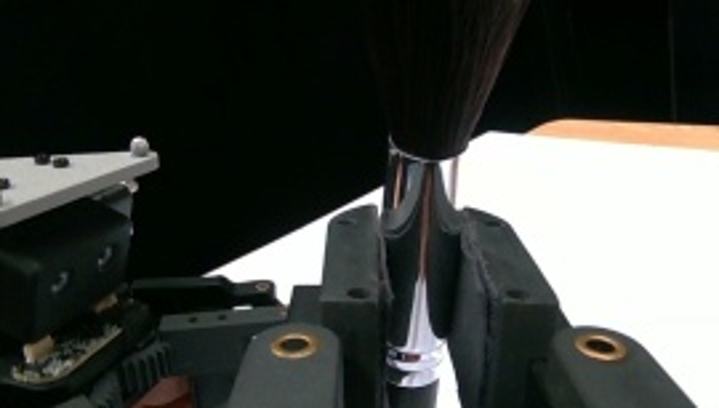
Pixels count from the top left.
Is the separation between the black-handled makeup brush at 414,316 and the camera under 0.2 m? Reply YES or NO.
YES
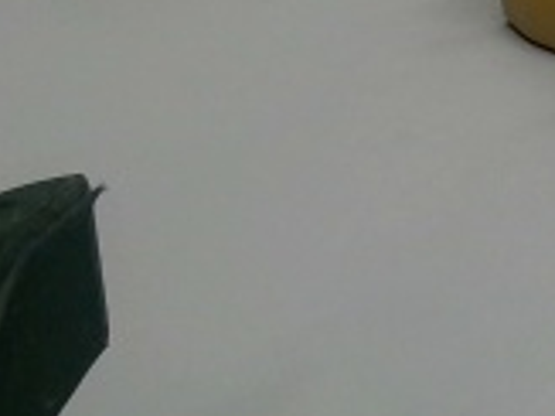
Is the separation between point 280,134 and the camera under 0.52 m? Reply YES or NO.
YES
